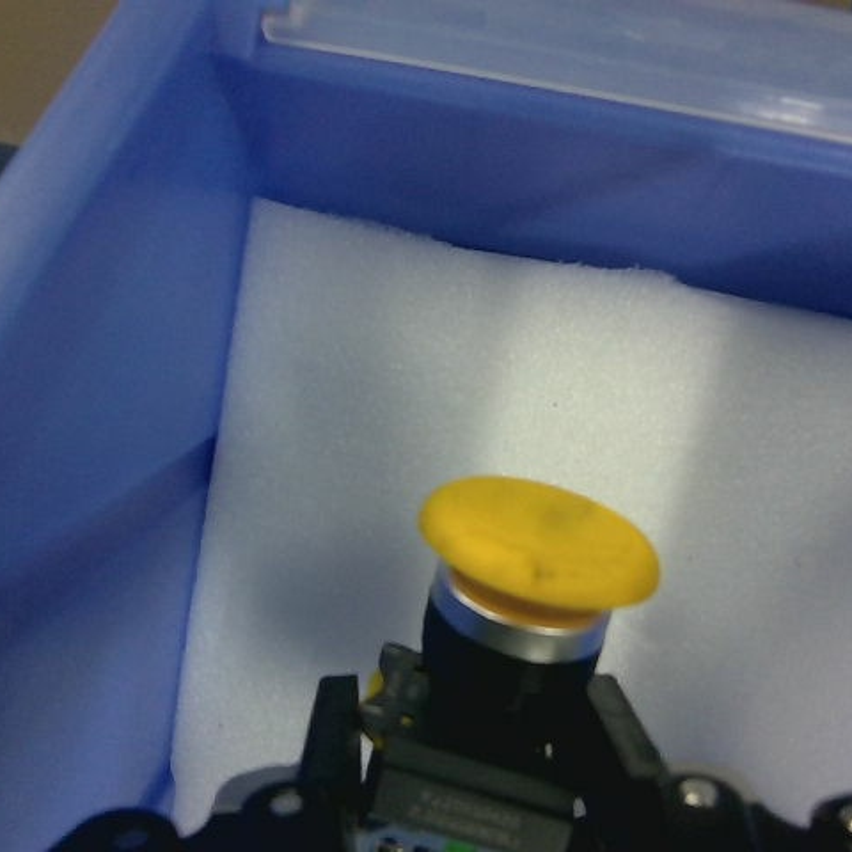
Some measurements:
> The yellow button — real length?
4 cm
